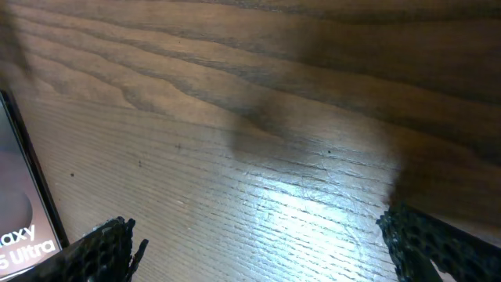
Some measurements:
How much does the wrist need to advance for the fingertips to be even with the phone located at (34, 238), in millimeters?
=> 95 millimeters
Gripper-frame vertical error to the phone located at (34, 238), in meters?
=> 0.103 meters down
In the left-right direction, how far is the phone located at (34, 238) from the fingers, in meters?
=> 0.192 meters left
